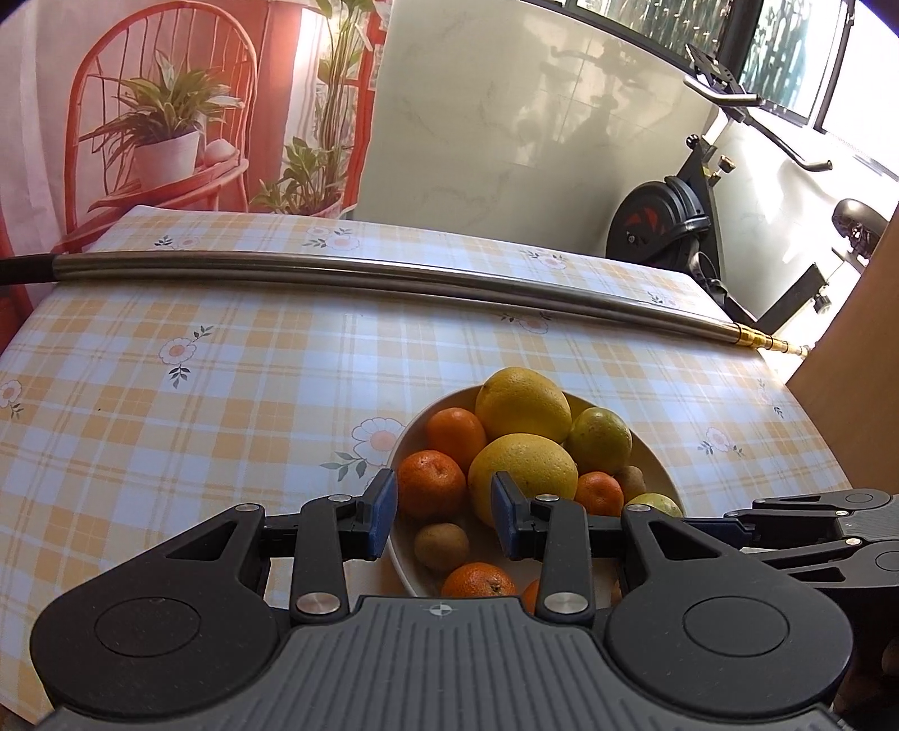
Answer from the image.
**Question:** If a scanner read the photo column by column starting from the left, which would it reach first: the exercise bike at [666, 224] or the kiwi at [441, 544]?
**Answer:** the kiwi

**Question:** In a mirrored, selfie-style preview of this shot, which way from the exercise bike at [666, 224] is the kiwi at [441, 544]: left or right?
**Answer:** right

